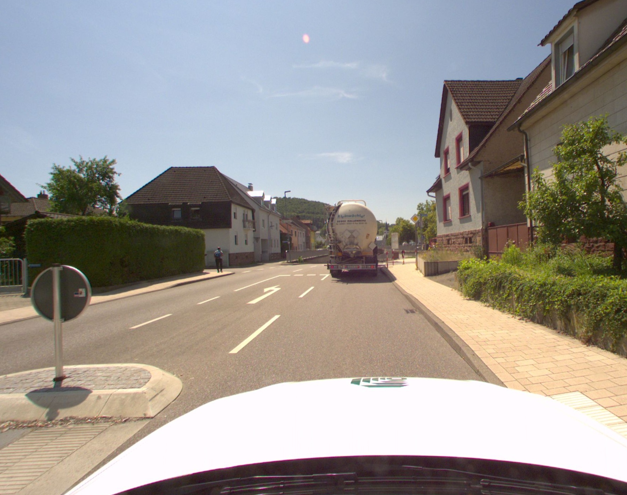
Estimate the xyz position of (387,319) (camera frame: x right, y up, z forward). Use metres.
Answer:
(1.61, -1.53, 7.17)

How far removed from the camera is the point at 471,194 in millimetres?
16212

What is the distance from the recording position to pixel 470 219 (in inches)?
645

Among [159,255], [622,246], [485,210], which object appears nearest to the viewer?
[622,246]

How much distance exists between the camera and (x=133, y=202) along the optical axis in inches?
1543

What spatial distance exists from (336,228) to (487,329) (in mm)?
11323

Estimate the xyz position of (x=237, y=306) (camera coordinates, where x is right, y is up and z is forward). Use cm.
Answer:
(-200, -160, 1001)

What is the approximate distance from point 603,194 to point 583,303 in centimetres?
327

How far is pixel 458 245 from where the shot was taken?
18527mm

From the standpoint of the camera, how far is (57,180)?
85.4ft

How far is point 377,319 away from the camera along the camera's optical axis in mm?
7249

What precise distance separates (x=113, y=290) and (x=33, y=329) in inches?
278

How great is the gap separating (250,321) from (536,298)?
5720 millimetres

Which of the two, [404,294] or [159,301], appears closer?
[404,294]

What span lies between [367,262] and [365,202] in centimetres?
292

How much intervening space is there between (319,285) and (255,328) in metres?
7.96

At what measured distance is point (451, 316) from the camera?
6.36 metres

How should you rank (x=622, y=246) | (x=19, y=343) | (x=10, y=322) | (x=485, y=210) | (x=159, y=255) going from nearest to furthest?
(x=622, y=246), (x=19, y=343), (x=10, y=322), (x=485, y=210), (x=159, y=255)

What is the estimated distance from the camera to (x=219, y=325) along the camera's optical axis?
7569 millimetres

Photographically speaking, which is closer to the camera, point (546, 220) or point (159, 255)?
point (546, 220)

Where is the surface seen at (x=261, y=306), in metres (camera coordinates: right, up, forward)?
(-1.36, -1.62, 10.02)

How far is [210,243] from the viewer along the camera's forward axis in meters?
38.2

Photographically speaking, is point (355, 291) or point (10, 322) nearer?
point (10, 322)
